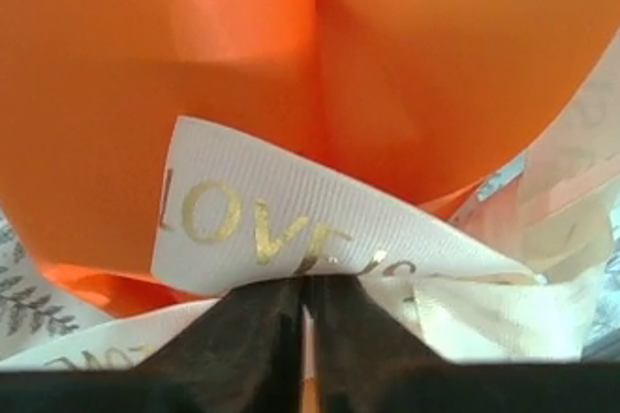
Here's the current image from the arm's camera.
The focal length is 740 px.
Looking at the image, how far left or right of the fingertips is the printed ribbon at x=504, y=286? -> right: 3.6cm
